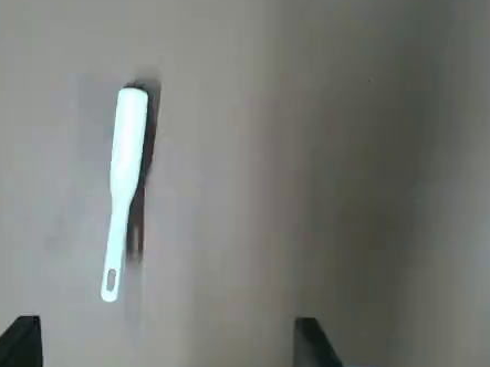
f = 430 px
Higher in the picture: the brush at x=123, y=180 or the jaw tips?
The brush at x=123, y=180
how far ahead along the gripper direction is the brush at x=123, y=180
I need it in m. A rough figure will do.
0.42 m
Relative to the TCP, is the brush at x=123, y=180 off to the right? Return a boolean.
False
